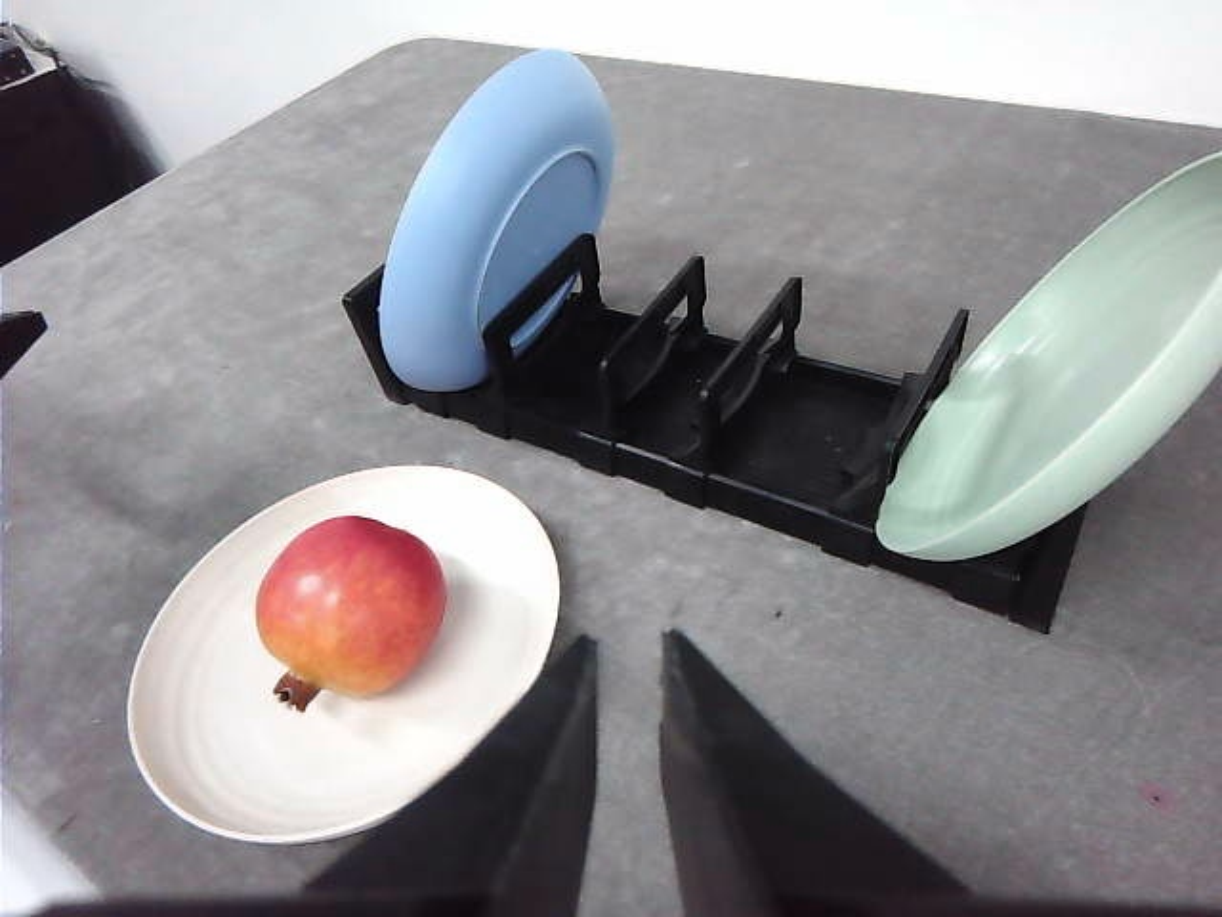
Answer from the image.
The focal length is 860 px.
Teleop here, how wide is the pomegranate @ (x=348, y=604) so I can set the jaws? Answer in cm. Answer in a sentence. Side to side, the width of the pomegranate @ (x=348, y=604) is about 8.2 centimetres.
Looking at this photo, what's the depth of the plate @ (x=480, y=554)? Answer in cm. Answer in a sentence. From where the picture was taken, the plate @ (x=480, y=554) is about 44.5 centimetres away.
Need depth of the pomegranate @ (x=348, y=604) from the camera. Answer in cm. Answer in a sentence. Seen from the camera, the pomegranate @ (x=348, y=604) lies at a depth of 36.4 centimetres.
